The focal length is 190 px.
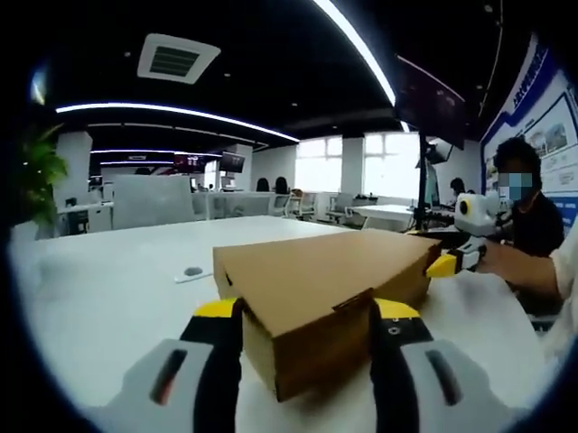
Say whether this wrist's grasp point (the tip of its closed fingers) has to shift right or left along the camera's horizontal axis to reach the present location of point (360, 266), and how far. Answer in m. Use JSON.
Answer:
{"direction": "right", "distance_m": 0.055}

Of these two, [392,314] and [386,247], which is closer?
[392,314]

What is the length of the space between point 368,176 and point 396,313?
4.991 m

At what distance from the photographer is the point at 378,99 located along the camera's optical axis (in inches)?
116.00

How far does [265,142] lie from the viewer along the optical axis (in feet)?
18.564

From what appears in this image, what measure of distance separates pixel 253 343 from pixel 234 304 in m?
0.032

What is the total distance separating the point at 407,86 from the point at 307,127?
14.623 ft

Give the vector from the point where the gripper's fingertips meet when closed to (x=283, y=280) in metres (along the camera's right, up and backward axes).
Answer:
(-0.012, 0.005, -0.009)

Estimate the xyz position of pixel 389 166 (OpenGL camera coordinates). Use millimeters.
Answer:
(2155, 1318, -4276)

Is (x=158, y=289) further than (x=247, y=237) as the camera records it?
No

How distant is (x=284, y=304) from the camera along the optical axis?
103mm

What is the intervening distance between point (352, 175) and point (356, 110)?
68.76 inches

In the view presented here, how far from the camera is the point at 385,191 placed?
4403mm

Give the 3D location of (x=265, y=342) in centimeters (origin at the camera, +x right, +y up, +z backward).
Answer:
(-2.0, -6.4, -8.3)

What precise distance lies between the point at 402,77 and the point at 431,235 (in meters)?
0.780

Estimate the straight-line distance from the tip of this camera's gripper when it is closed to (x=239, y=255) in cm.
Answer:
8.6

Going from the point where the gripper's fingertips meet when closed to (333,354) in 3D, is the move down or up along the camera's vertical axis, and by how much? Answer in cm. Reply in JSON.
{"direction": "down", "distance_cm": 4.7}

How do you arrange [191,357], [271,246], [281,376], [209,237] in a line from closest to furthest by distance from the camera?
[191,357]
[281,376]
[271,246]
[209,237]

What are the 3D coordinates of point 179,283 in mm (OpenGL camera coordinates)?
(-215, -112, -265)

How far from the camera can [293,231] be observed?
765mm

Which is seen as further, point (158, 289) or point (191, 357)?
point (158, 289)

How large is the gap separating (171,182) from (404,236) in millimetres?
1023

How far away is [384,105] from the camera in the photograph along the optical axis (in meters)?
3.114

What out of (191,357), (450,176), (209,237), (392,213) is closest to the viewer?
(191,357)

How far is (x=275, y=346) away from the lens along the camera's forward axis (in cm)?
7.7

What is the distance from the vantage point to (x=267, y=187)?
9.725 ft

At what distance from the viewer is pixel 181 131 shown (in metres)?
4.032
